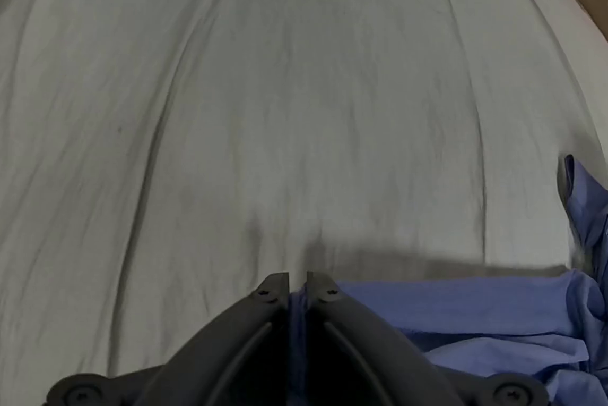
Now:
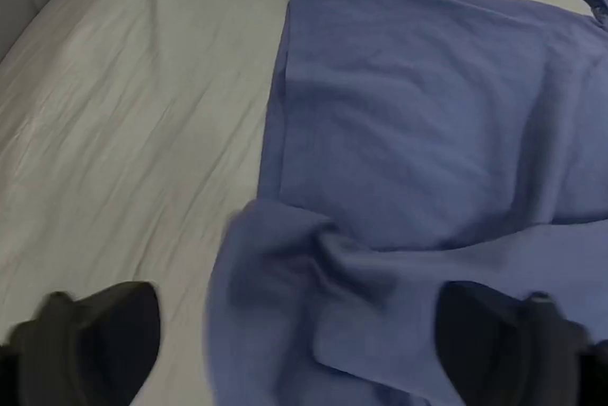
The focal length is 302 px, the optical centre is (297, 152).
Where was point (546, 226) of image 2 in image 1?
hidden
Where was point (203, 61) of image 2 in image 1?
[39, 134]
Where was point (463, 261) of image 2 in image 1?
hidden
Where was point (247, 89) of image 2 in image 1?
[65, 171]
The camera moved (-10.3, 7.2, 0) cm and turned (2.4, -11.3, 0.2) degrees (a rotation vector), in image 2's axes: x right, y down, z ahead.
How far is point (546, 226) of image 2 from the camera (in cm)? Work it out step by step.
In image 1: hidden, so can't triangulate
Depth by eye: about 14.4 cm
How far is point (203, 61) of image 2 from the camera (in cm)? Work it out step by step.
In image 1: (39, 134)
Lens distortion: too large to triangulate
Depth by eye: about 24.4 cm
